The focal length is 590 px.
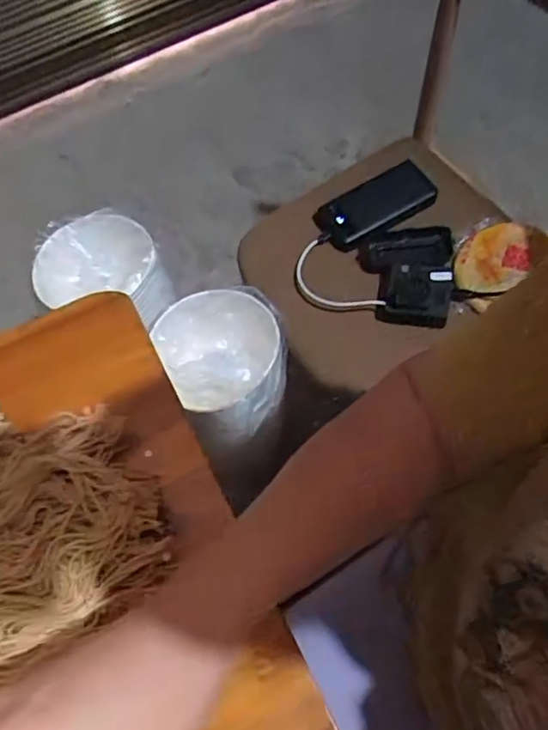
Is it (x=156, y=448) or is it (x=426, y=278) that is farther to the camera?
(x=426, y=278)

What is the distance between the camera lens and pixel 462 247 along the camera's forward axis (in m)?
0.768

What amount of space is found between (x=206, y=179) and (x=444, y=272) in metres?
1.120

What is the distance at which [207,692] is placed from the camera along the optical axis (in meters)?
0.211

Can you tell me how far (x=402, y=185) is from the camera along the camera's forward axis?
2.666 ft

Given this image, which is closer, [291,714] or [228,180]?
[291,714]

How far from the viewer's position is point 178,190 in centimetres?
171.0

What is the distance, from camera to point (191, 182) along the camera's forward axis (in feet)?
5.597

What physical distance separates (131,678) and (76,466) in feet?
0.524

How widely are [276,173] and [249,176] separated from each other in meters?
0.097

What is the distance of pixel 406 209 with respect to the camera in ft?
2.613

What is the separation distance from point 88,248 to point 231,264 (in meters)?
0.489

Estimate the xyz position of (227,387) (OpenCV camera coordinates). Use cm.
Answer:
(-5.6, 2.7, 70.4)

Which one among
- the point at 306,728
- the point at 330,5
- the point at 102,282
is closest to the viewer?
the point at 306,728

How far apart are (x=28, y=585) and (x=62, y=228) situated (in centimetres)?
59.3

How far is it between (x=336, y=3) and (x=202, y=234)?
74.2 centimetres

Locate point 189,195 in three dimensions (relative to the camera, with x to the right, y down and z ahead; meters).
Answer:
(-0.249, -0.499, 1.728)

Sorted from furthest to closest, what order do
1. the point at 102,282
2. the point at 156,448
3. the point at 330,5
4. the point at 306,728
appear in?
the point at 330,5
the point at 102,282
the point at 156,448
the point at 306,728

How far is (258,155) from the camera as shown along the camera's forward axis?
5.600 feet

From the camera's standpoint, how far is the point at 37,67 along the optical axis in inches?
54.17

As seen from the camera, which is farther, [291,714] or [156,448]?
[156,448]

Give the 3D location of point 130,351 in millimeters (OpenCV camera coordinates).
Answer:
(-103, -10, 420)

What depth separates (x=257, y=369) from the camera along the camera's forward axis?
0.728m
